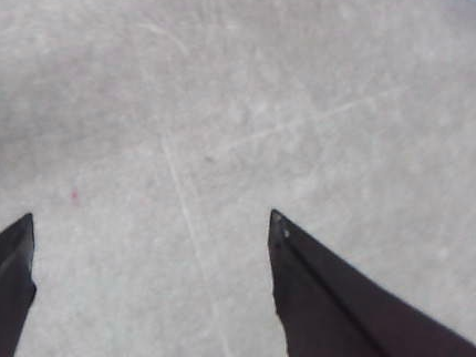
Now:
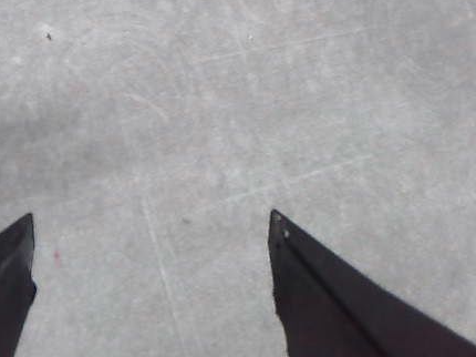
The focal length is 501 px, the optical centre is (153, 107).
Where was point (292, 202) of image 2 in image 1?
[322, 138]
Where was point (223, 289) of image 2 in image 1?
[247, 228]
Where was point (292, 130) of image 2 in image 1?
[323, 60]
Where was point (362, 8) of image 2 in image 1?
out of view
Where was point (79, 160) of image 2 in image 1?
[93, 96]
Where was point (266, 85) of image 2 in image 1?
[295, 12]
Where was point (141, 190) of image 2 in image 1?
[160, 126]
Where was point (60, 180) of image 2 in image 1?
[74, 117]
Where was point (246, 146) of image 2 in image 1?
[272, 79]
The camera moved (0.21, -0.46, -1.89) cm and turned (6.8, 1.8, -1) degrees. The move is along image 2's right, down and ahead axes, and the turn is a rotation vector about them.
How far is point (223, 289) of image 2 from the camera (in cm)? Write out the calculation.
Same point in image 1: (247, 228)
Lens distortion: small
Without the rotation = (247, 228) rotated by (-6.8, -1.8, 1) degrees = (231, 294)
Shift in x = 231 - 223 = 8 px, too small to triangulate
Depth ~ 26.6 cm
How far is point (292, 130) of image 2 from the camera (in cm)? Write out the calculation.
Same point in image 1: (323, 60)
Lens distortion: small
Without the rotation = (323, 60) rotated by (-6.8, -1.8, 1) degrees = (305, 123)
Shift in x = 305 - 292 = 13 px
Pixels from centre = 305 - 153 = 152 px
Depth = (focal length * move right - pixels from centre * move ahead) / shift = (501 * 0.21 - 152 * (-1.89)) / 13 = (105.21 - (-287.28)) / 13 = 392.49 / 13 = 30.2 cm
